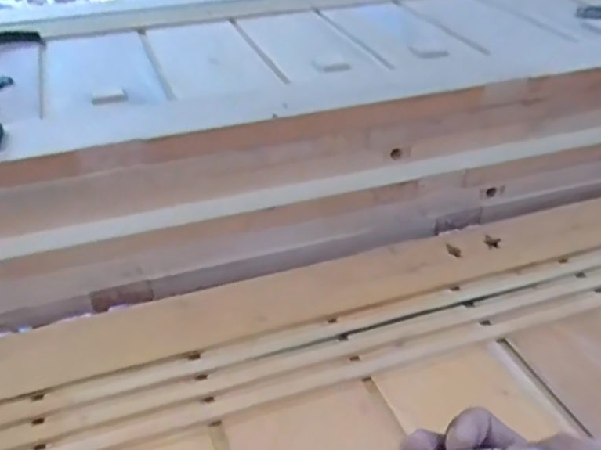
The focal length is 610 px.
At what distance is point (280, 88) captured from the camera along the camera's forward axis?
45.45 inches

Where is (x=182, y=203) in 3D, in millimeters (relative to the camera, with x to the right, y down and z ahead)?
(-199, -33, 1038)

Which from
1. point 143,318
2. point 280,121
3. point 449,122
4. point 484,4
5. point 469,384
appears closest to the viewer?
point 469,384

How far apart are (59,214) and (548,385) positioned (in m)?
0.79

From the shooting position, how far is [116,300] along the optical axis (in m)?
1.04

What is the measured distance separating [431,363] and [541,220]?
17.64 inches

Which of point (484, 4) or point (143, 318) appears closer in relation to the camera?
point (143, 318)

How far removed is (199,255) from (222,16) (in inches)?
29.24

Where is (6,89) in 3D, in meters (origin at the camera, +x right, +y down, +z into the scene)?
(-0.545, -0.247, 1.171)

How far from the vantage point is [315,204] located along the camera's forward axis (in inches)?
42.70

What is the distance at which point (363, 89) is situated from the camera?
3.890 ft

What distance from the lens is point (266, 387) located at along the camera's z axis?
0.84 m

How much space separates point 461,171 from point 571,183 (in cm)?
29.2

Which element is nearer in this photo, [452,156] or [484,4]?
[452,156]

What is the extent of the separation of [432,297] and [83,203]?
0.58 m

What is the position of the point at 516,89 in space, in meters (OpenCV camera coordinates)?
(0.400, -0.246, 1.152)

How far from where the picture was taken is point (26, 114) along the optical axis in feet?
3.50

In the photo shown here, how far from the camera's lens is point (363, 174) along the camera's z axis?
1139mm

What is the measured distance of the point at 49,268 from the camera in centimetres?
98.4

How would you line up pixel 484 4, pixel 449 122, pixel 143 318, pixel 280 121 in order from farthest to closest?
pixel 484 4 > pixel 449 122 > pixel 280 121 > pixel 143 318

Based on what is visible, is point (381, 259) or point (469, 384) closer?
point (469, 384)

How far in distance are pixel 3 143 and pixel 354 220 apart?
590 millimetres

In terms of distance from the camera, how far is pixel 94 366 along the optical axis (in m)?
0.88
